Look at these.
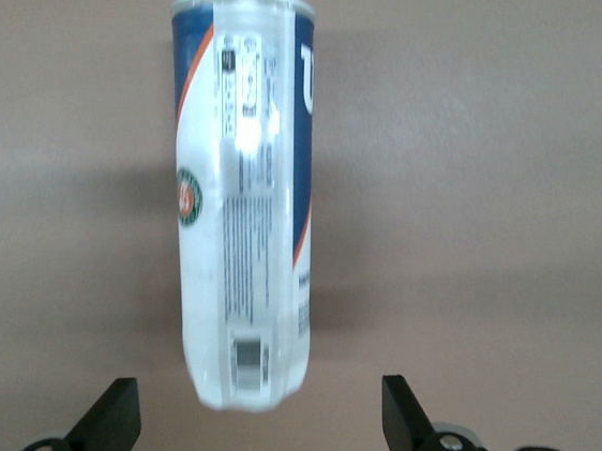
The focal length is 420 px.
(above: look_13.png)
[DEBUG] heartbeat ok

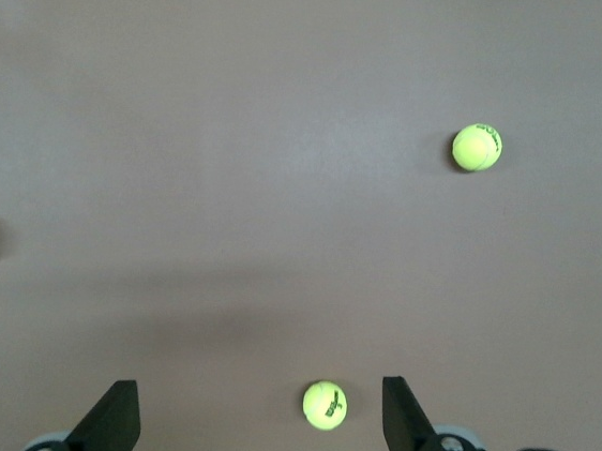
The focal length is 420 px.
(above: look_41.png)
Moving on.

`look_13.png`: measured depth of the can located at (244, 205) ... 19.3 centimeters.
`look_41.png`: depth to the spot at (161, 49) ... 63.0 centimeters.
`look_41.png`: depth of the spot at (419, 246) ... 66.2 centimeters.
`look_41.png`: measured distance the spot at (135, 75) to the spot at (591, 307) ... 81.3 centimeters.
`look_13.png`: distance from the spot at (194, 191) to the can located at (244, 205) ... 2.5 centimeters.
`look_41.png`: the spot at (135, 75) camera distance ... 63.2 centimeters.
